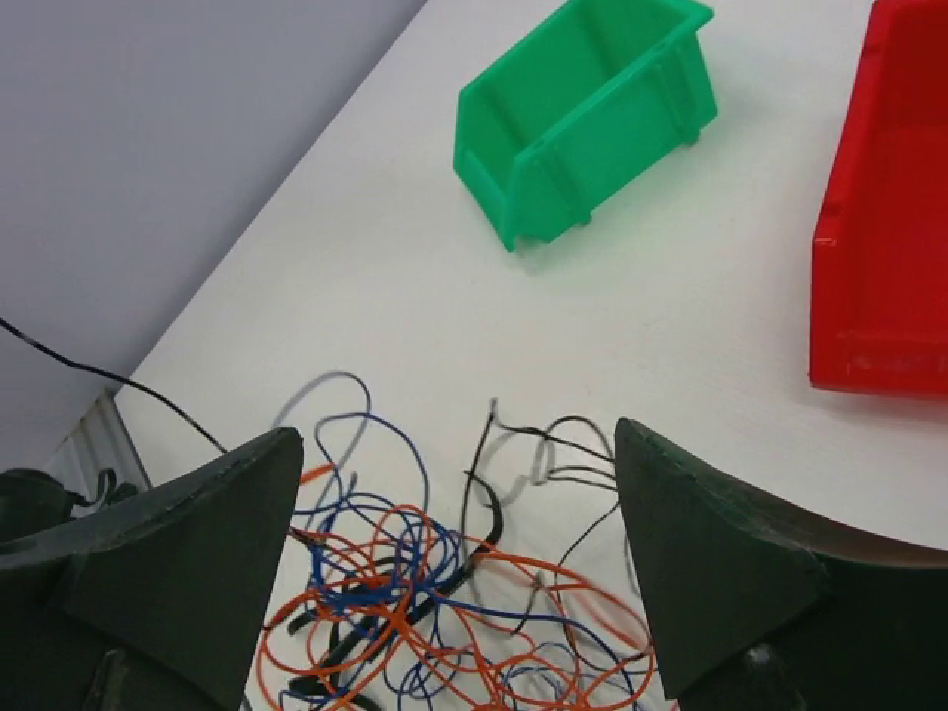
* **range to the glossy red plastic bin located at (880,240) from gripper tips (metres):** 0.269
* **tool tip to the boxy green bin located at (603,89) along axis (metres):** 0.267
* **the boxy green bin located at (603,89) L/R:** right
